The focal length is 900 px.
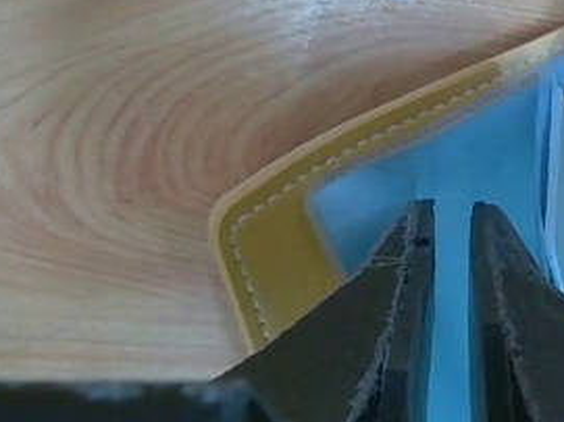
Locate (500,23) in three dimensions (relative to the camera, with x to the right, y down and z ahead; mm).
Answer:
(39, -33, 154)

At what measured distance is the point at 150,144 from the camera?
0.147m

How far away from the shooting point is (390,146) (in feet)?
0.514

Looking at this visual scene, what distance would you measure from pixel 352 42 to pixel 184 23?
0.027 metres

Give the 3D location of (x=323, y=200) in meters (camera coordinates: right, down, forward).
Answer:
(0.008, -0.002, 0.157)

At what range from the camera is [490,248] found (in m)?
0.118

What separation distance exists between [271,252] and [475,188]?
0.038m

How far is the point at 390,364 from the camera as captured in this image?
84mm

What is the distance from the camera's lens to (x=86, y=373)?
6.33 inches

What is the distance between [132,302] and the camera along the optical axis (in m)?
0.157

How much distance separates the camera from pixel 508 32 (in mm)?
155

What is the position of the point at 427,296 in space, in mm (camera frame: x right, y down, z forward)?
(18, 10, 109)

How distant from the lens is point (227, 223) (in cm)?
15.6

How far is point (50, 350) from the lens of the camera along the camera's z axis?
15.7cm

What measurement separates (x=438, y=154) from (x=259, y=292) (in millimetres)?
39
